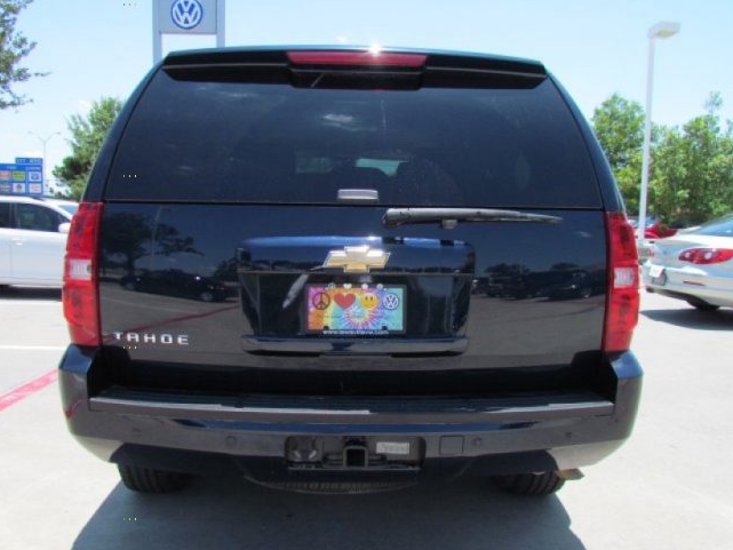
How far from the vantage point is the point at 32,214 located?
33.6 ft

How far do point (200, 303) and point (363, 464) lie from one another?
82cm

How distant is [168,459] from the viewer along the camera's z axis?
224cm

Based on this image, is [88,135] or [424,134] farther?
[88,135]

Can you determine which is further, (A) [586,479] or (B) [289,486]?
(A) [586,479]

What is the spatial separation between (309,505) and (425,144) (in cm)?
191

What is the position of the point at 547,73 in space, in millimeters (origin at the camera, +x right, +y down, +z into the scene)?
(750, -836, 2614)

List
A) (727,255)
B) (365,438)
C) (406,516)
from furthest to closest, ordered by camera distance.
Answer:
(727,255), (406,516), (365,438)

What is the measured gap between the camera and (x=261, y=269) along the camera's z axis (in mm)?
2194

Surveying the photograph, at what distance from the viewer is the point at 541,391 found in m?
2.36

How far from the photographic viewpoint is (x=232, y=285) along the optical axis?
2.21 metres

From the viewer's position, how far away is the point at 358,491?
231cm

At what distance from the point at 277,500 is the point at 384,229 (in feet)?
5.68

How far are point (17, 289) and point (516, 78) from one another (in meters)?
11.4

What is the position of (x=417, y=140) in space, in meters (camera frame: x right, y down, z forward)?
(0.20, -0.52, 2.41)

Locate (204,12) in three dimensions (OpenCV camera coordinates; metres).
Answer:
(-3.65, -5.90, 13.97)

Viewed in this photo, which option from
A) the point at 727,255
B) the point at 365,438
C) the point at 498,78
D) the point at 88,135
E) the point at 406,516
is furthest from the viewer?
the point at 88,135

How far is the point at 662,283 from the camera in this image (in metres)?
8.92

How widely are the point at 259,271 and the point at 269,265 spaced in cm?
4

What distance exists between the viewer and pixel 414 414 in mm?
2146

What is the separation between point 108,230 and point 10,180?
34875 mm

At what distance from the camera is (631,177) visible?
124 feet

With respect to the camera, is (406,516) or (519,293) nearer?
(519,293)
